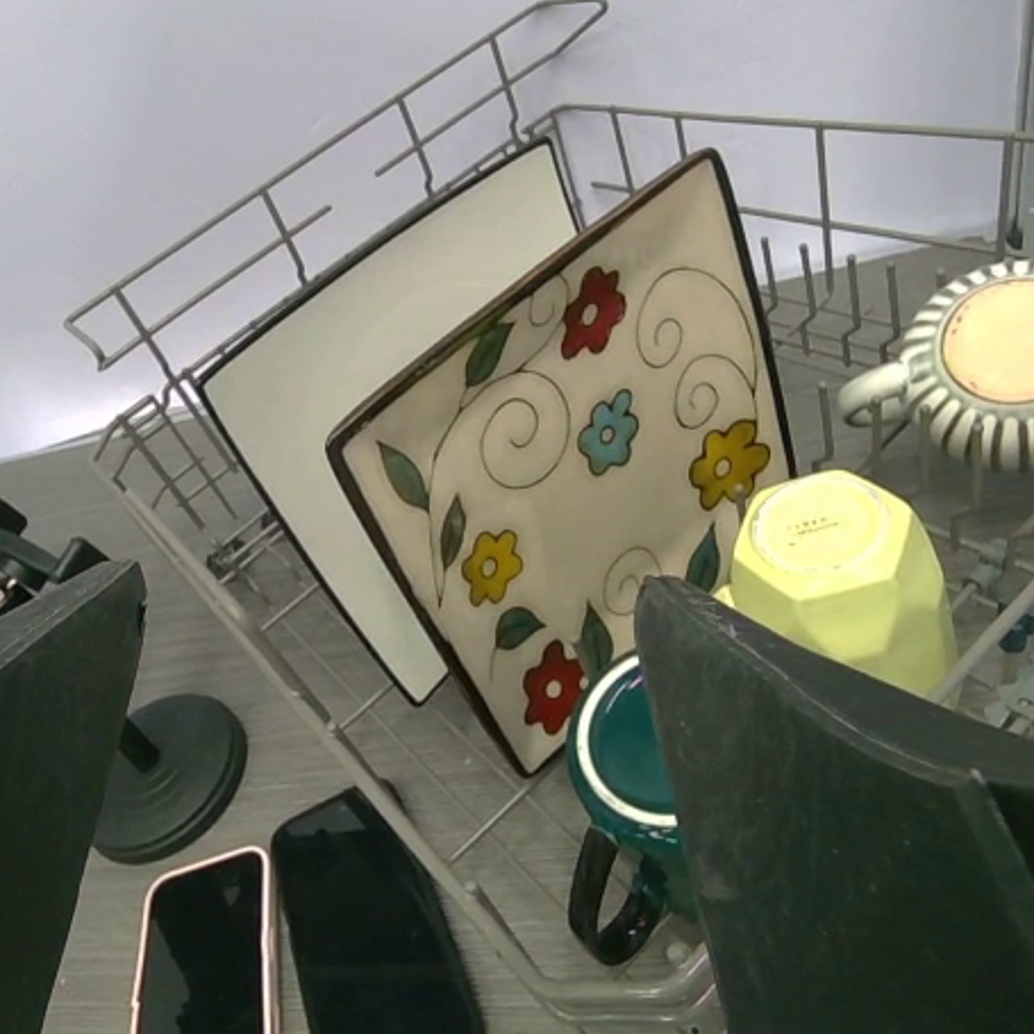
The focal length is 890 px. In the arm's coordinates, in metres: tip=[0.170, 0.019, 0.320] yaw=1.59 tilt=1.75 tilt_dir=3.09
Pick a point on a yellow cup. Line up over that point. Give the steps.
Yellow cup: pixel (835, 566)
Spot straight below the gripper: (608, 980)
Gap right in the image ≈ 0.104 m
Gap up in the image ≈ 0.121 m
Image right, in the arm's axes = (cos(yaw), sin(yaw)) = (cos(1.59), sin(1.59)) = (-0.019, 1.000)
Image up, in the arm's axes = (-sin(yaw), cos(yaw)) = (-1.000, -0.019)
Move = gap right · image right + gap up · image up = 0.104 · (-0.019, 1.000) + 0.121 · (-1.000, -0.019) = (-0.123, 0.102) m
Target = tip + move = (0.170, 0.019) + (-0.123, 0.102) = (0.047, 0.121) m
Distance to move = √((-0.123)² + 0.102²) = 0.160 m
Lined up already (within 0.02 m)? 0.160 ≥ 0.02, so no
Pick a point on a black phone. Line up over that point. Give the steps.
Black phone: pixel (376, 953)
Spot straight below the gripper: (608, 980)
Gap right in the image ≈ -0.127 m
Gap up in the image ≈ 0.079 m
Image right, in the arm's axes = (cos(yaw), sin(yaw)) = (cos(1.59), sin(1.59)) = (-0.019, 1.000)
Image up, in the arm's axes = (-sin(yaw), cos(yaw)) = (-1.000, -0.019)
Move = gap right · image right + gap up · image up = -0.127 · (-0.019, 1.000) + 0.079 · (-1.000, -0.019) = (-0.077, -0.129) m
Target = tip + move = (0.170, 0.019) + (-0.077, -0.129) = (0.093, -0.110) m
Distance to move = √((-0.077)² + (-0.129)²) = 0.150 m
Lined up already (within 0.02 m)? 0.150 ≥ 0.02, so no
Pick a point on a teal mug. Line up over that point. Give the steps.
Teal mug: pixel (616, 766)
Spot straight below the gripper: (608, 980)
Gap right in the image ≈ 0.013 m
Gap up in the image ≈ 0.079 m
Image right, in the arm's axes = (cos(yaw), sin(yaw)) = (cos(1.59), sin(1.59)) = (-0.019, 1.000)
Image up, in the arm's axes = (-sin(yaw), cos(yaw)) = (-1.000, -0.019)
Move = gap right · image right + gap up · image up = 0.013 · (-0.019, 1.000) + 0.079 · (-1.000, -0.019) = (-0.079, 0.011) m
Target = tip + move = (0.170, 0.019) + (-0.079, 0.011) = (0.091, 0.030) m
Distance to move = √((-0.079)² + 0.011²) = 0.080 m
Lined up already (within 0.02 m)? 0.080 ≥ 0.02, so no
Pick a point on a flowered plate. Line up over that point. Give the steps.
Flowered plate: pixel (576, 444)
Spot straight below the gripper: (608, 980)
Gap right in the image ≈ 0.028 m (measured in the arm's xy plane; from this camera angle, the point appears left of the landing spot)
Gap up in the image ≈ 0.202 m
Image right, in the arm's axes = (cos(yaw), sin(yaw)) = (cos(1.59), sin(1.59)) = (-0.019, 1.000)
Image up, in the arm's axes = (-sin(yaw), cos(yaw)) = (-1.000, -0.019)
Move = gap right · image right + gap up · image up = 0.028 · (-0.019, 1.000) + 0.202 · (-1.000, -0.019) = (-0.203, 0.024) m
Target = tip + move = (0.170, 0.019) + (-0.203, 0.024) = (-0.033, 0.043) m
Distance to move = √((-0.203)² + 0.024²) = 0.204 m
Lined up already (within 0.02 m)? 0.204 ≥ 0.02, so no
